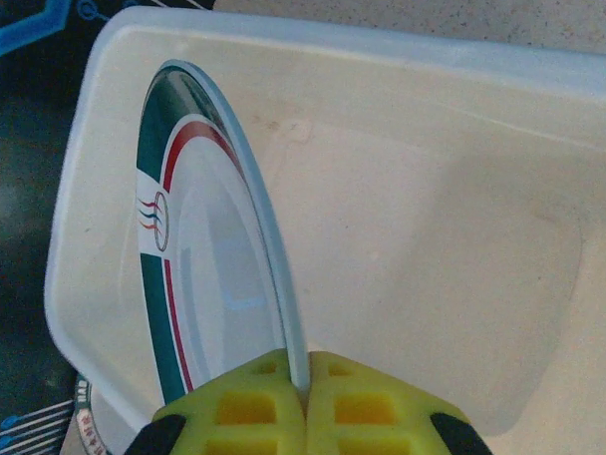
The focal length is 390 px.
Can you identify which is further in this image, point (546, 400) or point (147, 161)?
point (546, 400)

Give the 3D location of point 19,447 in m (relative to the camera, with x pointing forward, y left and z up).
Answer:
(0.544, 0.401, -0.311)

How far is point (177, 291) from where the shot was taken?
20.6 cm

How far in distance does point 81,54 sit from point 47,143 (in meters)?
0.092

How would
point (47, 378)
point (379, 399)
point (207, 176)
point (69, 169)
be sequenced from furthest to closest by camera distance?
point (47, 378) > point (69, 169) > point (207, 176) > point (379, 399)

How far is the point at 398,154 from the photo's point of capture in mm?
325

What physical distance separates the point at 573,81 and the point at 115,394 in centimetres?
27.8

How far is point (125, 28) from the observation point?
229mm

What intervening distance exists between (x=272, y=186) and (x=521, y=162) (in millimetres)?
213

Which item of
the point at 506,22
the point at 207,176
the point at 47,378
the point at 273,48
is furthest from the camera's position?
the point at 47,378

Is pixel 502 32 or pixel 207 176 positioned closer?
pixel 207 176

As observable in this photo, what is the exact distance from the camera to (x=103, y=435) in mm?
528

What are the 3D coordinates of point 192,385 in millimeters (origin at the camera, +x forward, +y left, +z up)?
(203, 58, -83)

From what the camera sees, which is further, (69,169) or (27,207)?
(27,207)

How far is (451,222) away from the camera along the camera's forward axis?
302 mm

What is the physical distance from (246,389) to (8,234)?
17.15 inches

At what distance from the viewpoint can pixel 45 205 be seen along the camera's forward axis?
1.340 ft

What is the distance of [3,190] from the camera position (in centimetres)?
37.2

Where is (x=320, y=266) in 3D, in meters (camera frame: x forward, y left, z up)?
(0.353, -0.016, -0.036)

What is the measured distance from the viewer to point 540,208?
10.68 inches

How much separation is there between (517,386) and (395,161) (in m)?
0.192

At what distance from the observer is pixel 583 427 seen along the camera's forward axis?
0.843 ft

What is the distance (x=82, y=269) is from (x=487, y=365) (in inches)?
11.83
